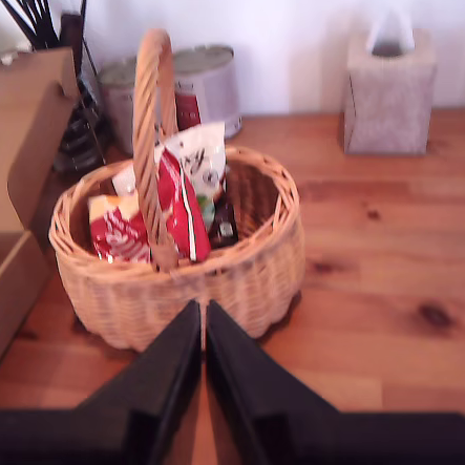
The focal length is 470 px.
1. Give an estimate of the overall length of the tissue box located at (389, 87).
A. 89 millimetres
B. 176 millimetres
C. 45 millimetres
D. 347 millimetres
B
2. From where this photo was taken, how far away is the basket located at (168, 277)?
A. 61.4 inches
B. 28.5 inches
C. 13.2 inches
C
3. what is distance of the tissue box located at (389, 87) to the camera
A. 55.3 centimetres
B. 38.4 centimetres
A
